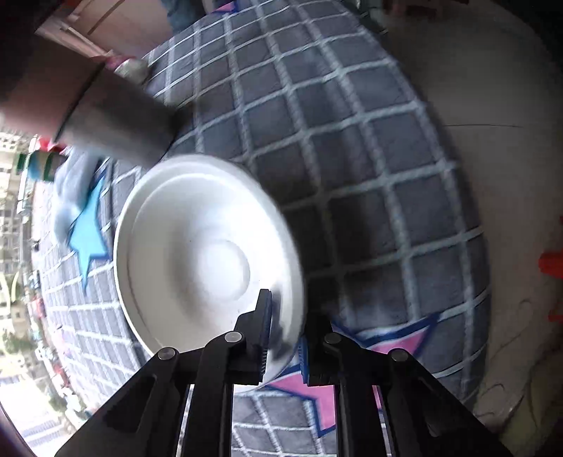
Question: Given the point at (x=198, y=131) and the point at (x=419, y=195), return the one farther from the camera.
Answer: the point at (x=198, y=131)

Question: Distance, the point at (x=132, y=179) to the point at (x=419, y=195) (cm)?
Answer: 24.2 cm

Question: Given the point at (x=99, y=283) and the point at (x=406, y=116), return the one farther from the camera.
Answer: the point at (x=99, y=283)

